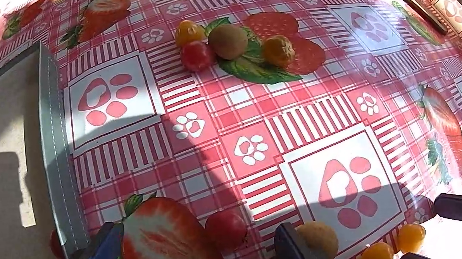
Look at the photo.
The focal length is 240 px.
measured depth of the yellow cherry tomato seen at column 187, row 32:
6.1 inches
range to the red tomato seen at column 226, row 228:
4.4 inches
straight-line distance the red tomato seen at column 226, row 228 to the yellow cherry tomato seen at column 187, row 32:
5.3 inches
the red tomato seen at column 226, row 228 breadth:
0.7 inches
